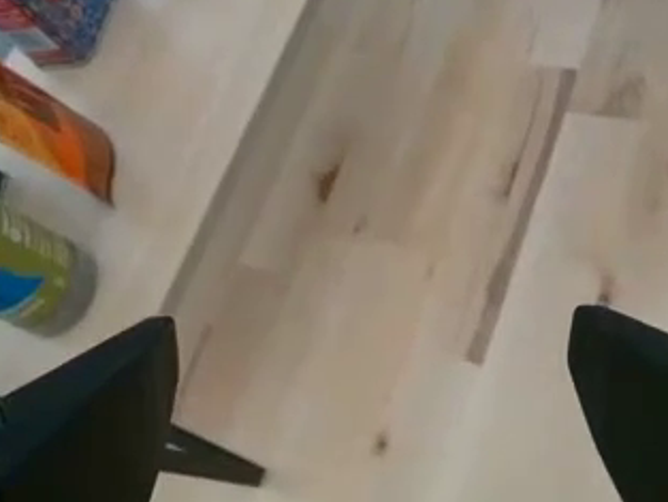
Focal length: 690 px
pixel (x=357, y=221) depth value = 45.0 cm.
camera distance pixel (x=455, y=73) minus pixel (x=481, y=396) = 8.7 cm.
depth at pixel (x=105, y=199) = 32.6 cm.
pixel (x=440, y=297) compared to pixel (x=109, y=396), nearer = Pixel (x=109, y=396).
pixel (x=440, y=297) to pixel (x=357, y=221) dist = 7.8 cm.
depth reading for pixel (x=289, y=383) = 42.3 cm.
